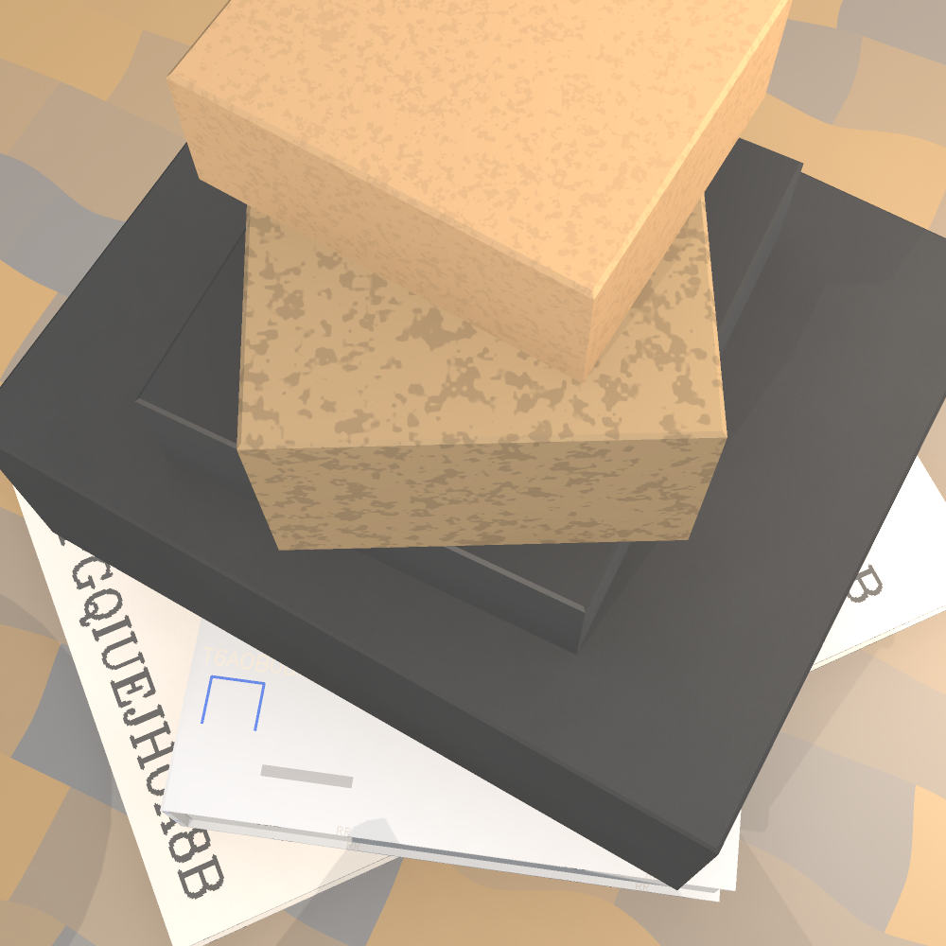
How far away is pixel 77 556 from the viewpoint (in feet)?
1.372

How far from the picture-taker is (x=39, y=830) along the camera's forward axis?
0.400 meters

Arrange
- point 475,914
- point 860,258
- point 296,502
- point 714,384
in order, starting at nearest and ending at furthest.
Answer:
point 714,384, point 296,502, point 860,258, point 475,914

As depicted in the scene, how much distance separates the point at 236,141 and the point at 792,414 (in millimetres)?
150

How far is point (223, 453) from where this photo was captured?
295 mm

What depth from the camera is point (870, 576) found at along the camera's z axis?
1.356 feet

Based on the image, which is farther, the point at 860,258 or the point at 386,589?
the point at 860,258

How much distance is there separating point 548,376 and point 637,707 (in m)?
0.094

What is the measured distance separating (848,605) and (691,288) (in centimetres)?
19.5

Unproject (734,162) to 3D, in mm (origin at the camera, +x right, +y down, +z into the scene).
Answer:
(56, -67, 311)

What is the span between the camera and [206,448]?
298 mm

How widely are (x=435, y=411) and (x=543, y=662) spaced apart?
89 millimetres

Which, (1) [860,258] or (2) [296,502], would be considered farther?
(1) [860,258]

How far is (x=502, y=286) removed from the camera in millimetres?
220

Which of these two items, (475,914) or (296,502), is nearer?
(296,502)

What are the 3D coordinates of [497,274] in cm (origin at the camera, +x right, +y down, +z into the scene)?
(0.4, -3.0, 21.8)

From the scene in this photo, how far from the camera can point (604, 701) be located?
301mm

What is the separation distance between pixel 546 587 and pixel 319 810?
0.390 feet

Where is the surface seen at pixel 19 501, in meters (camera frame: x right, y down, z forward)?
(-0.133, 0.008, 0.425)

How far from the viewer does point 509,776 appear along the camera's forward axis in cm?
34.0

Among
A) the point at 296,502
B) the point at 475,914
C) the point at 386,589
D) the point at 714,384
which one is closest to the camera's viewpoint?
the point at 714,384

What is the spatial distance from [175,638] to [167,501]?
0.329 ft

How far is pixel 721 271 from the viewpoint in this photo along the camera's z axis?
0.301 meters
